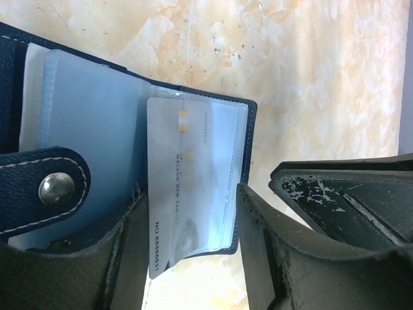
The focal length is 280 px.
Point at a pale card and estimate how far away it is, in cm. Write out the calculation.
Position in the image: (187, 148)
Edges: (179, 100), (181, 259)
Span in the image = √((181 − 179)² + (259 − 100)²) = 159 px
Actual span ≈ 8.6 cm
Depth = focal length × actual span / span in the image = 280 × 8.6 / 159 = 15.1 cm
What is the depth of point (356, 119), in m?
0.312
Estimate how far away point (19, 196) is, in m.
0.076
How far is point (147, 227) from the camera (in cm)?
12.3
